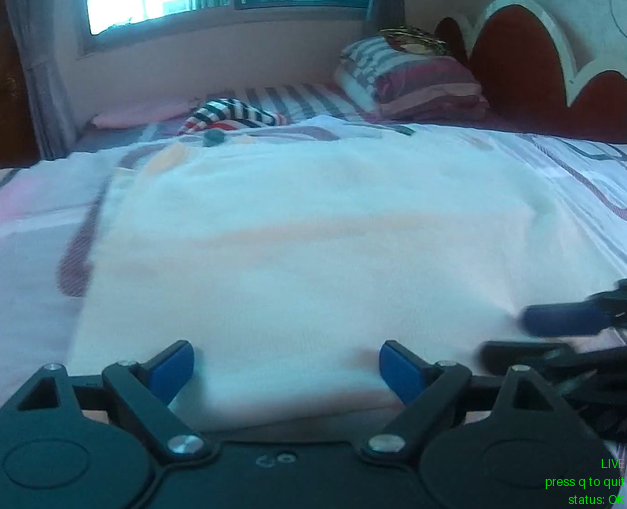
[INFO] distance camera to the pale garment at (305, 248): 21.2 cm
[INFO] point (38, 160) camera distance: 141.5 cm
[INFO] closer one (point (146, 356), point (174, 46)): point (146, 356)
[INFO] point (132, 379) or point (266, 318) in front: point (132, 379)
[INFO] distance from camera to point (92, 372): 13.3 cm
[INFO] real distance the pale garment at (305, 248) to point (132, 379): 14.3 cm
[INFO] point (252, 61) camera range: 155.4 cm
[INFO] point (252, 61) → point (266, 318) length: 175.3 cm
